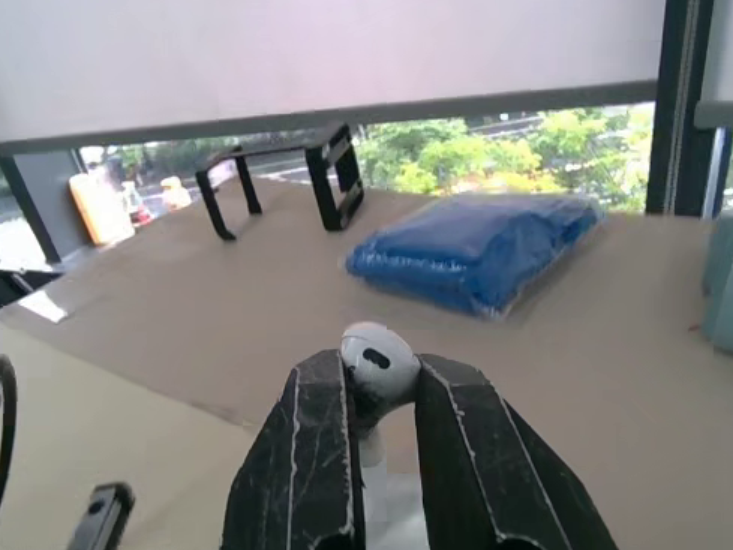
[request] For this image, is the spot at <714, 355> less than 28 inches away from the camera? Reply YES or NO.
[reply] YES
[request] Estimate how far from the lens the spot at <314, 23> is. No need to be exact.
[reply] Maybe 88 centimeters.
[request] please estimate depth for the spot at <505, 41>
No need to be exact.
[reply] About 77 centimeters from the camera.
